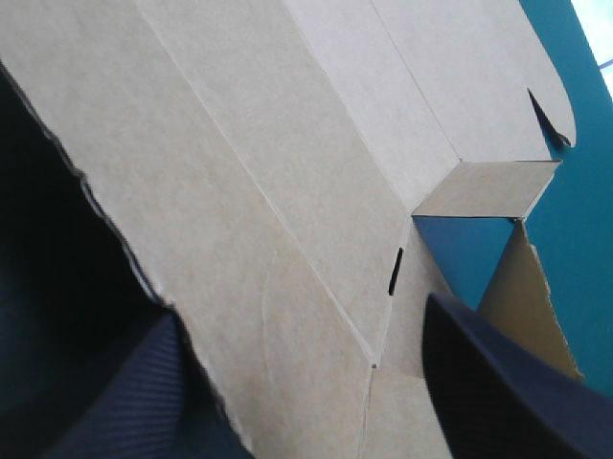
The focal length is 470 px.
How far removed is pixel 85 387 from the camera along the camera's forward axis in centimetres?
7.7

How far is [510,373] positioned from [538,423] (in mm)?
14

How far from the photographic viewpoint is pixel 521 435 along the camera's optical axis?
71mm

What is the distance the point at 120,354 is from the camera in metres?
0.088

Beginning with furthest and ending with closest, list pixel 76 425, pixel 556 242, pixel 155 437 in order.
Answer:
pixel 556 242, pixel 155 437, pixel 76 425

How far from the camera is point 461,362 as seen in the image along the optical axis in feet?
0.313

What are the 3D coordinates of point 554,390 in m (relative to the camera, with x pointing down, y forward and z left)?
(0.029, 0.075, -0.039)

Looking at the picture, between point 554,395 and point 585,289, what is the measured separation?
522mm

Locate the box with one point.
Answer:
(240, 143)

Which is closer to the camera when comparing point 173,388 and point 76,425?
point 76,425

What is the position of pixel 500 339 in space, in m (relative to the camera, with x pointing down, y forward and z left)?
(0.026, 0.092, -0.038)

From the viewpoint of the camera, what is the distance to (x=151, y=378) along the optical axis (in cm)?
9.3

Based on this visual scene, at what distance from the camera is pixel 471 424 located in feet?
0.299

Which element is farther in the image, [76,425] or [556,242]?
[556,242]

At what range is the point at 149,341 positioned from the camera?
0.305 ft

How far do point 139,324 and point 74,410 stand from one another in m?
0.030

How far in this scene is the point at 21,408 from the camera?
7.2 cm
